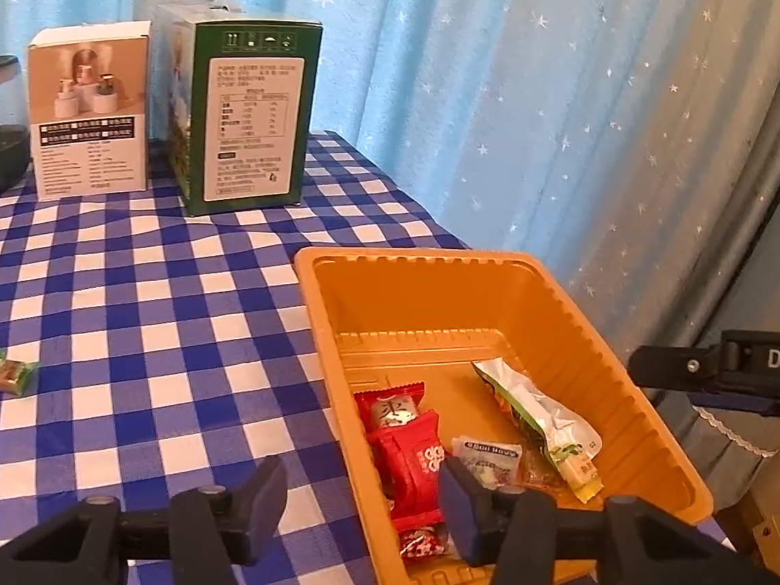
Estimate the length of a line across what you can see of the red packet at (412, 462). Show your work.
Physical span ≈ 6.0 cm
Endpoints: (402, 425), (431, 525)
Apparent span = √((431 − 402)² + (525 − 425)²) = 104 px
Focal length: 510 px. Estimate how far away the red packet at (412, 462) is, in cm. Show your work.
Depth = focal length × physical span ÷ apparent span = 510 × 6.0 ÷ 104 = 29.4 cm
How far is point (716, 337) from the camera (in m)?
1.04
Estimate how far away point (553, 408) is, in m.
0.34
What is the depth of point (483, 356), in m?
0.42
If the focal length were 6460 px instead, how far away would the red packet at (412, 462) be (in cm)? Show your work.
Depth = focal length × physical span ÷ apparent span = 6460 × 6.0 ÷ 104 = 372.7 cm
